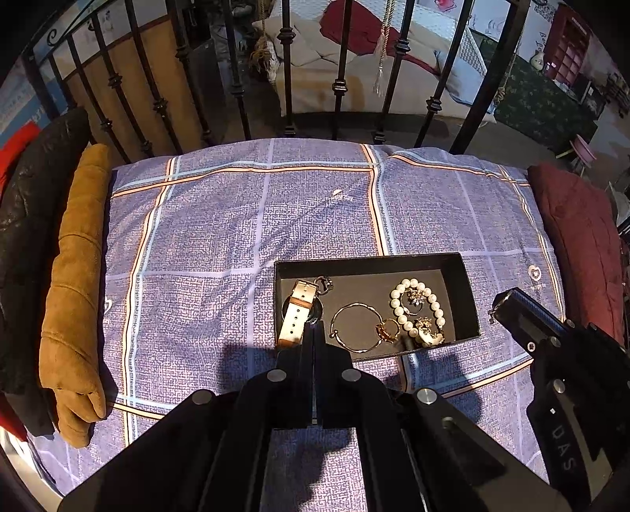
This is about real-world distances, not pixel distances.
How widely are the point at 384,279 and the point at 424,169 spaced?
205 millimetres

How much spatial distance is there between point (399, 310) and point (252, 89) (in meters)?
1.695

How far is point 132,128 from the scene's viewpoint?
0.469m

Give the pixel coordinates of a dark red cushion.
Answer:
(579, 244)

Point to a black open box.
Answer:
(370, 264)

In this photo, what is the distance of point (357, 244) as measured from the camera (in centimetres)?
27.7

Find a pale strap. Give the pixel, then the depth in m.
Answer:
(297, 311), 0.185 m

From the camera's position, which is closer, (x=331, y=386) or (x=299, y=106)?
(x=331, y=386)

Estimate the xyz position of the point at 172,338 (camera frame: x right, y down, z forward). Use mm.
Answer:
(-146, 76, 210)

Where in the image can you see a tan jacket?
(75, 284)

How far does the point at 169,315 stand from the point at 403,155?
0.376 metres

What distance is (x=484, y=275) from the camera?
10.34 inches

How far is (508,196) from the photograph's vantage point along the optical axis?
0.316m

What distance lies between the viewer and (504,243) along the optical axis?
11.27 inches

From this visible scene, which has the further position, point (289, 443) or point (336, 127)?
point (336, 127)

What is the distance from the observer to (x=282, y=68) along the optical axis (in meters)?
0.780

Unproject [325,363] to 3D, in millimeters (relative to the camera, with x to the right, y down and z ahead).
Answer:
(4, 40, 92)

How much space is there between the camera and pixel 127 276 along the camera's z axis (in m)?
0.241

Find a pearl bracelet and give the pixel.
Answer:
(417, 307)

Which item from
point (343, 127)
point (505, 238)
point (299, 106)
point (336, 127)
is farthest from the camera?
point (343, 127)

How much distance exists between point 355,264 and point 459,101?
1.097 m

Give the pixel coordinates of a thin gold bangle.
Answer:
[356, 327]

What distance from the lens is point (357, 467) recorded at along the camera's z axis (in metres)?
0.170
